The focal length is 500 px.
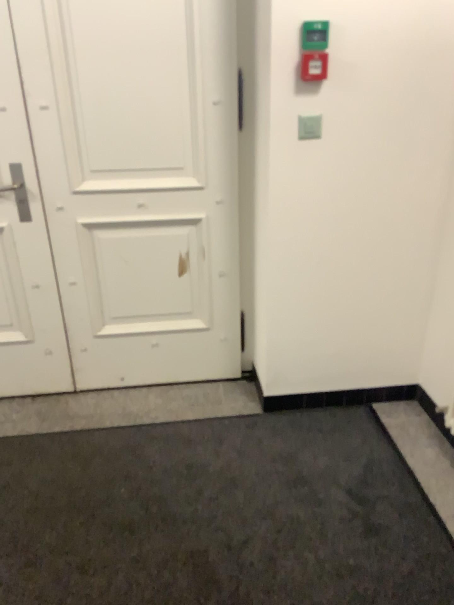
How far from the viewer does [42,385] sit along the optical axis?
2.50 metres

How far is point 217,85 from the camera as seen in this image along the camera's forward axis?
2.03 metres

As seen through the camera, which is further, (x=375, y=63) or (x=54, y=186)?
(x=54, y=186)

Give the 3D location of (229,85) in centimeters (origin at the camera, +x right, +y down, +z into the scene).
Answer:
(1, -86, 204)

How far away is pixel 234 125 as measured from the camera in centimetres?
210

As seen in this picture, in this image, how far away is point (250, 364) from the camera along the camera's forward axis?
254cm

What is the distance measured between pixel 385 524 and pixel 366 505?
0.31 feet

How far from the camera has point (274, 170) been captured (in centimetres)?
191

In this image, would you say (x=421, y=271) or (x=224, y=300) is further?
(x=224, y=300)

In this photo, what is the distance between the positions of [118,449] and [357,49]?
1827mm

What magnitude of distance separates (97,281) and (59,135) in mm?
659

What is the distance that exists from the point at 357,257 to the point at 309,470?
89cm

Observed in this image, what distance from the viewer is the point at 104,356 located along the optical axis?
8.13 ft

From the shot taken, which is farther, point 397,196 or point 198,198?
point 198,198

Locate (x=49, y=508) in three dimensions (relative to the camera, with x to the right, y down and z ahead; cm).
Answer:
(-65, 79, 185)

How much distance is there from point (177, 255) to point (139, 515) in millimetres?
1109

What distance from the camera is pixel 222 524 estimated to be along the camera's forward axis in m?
1.77

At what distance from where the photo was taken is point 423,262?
6.98 feet

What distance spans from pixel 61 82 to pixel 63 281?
0.85 m

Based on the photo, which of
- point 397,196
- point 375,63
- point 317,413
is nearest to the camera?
point 375,63

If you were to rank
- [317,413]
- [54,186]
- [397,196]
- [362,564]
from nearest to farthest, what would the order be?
[362,564]
[397,196]
[54,186]
[317,413]

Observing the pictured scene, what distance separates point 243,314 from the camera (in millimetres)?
2461

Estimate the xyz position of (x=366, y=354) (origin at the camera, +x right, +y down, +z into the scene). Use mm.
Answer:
(643, 269, 2293)
